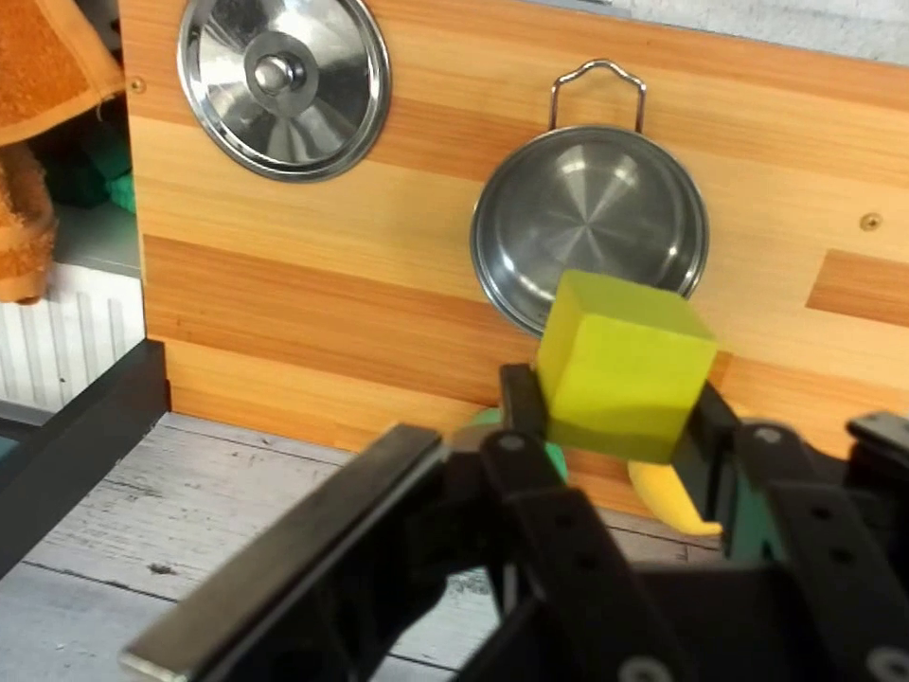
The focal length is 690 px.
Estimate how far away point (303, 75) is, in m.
0.315
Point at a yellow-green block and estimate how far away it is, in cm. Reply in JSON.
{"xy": [632, 373], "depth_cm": 14.5}
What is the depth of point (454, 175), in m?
0.327
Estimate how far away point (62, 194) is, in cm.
44.4
